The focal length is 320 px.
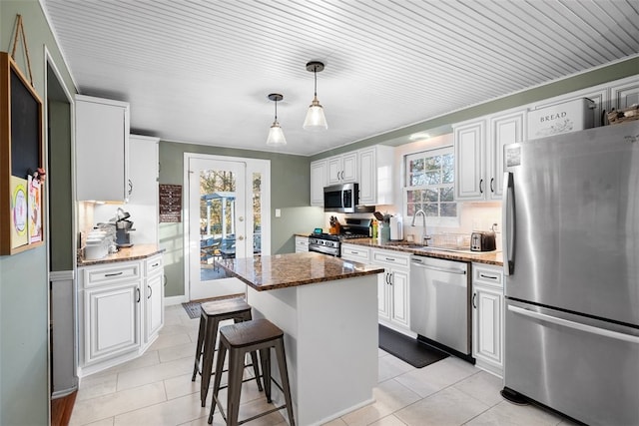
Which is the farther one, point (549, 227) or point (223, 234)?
point (223, 234)

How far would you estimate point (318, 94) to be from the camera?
2820 millimetres

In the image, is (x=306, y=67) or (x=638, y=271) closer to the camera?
(x=638, y=271)

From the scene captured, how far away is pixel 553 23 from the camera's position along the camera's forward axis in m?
1.83

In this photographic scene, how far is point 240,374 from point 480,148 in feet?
8.97

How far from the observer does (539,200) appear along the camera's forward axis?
2082mm

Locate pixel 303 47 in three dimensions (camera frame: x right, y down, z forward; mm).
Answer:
(-104, -1042, 2025)

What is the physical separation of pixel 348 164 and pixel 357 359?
3.08 m

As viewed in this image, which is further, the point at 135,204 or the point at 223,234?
the point at 223,234

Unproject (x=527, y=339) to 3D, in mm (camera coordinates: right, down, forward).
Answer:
(1409, 858, 2180)

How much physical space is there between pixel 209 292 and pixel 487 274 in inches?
150

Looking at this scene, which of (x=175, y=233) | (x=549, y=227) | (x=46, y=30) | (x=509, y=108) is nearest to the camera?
(x=46, y=30)

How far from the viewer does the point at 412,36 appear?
1.92 metres

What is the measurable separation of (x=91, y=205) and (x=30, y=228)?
8.50 ft

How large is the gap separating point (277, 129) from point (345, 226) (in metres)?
2.85

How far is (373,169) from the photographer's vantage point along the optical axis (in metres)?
4.25

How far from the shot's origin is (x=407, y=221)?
4.16 metres

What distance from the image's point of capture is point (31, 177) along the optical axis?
1.29 meters

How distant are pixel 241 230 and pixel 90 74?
9.87ft

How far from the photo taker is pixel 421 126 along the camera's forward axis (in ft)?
12.0

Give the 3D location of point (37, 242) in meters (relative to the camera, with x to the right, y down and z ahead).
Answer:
(-1.20, 0.13, 1.37)

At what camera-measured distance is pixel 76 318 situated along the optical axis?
243cm

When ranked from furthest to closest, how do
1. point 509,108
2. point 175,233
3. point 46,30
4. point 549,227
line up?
point 175,233, point 509,108, point 549,227, point 46,30
